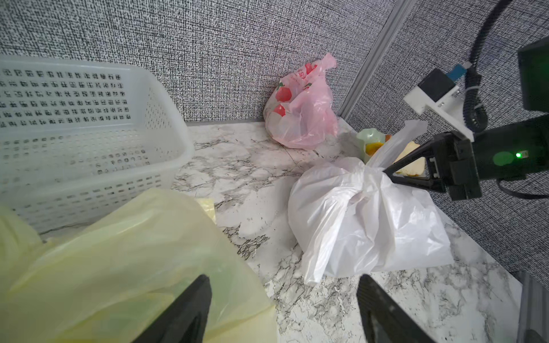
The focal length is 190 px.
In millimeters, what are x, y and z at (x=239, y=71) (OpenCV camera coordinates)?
(-108, -254, 504)

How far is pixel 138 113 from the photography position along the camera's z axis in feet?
1.290

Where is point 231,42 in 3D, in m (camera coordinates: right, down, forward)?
(-0.116, -0.290, 0.450)

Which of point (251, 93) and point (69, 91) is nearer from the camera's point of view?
point (69, 91)

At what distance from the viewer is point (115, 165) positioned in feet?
1.071

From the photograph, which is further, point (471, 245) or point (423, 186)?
point (471, 245)

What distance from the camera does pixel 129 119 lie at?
391mm

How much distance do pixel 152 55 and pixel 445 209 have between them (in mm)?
894

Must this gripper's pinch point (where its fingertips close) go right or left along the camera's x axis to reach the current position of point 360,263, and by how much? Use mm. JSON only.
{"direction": "right", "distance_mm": 116}

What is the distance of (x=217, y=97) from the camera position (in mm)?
514

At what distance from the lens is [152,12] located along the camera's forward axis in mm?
345

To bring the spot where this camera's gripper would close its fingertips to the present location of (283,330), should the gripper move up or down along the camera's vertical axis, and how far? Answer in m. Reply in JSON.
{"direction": "down", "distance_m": 0.146}

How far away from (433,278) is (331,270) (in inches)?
10.61

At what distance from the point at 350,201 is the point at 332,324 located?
171 millimetres

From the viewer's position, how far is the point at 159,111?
33.6 cm

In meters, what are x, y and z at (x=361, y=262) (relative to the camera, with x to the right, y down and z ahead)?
(0.118, 0.120, 0.280)

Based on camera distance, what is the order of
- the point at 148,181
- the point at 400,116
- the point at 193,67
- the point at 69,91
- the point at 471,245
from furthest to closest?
the point at 400,116
the point at 471,245
the point at 193,67
the point at 69,91
the point at 148,181

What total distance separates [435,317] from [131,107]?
68.3cm

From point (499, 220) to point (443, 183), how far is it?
520mm

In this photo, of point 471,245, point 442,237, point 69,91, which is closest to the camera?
point 442,237

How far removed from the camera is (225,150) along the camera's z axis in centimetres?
44.0

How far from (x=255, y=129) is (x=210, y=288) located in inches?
18.55

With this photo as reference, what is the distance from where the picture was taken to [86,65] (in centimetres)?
31.9

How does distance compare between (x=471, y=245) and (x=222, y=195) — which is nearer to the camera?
(x=222, y=195)

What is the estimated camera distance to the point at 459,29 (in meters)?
0.530

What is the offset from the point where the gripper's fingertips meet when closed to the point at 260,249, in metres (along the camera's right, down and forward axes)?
(-0.034, 0.066, 0.223)

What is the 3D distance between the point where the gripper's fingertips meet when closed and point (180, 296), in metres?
0.045
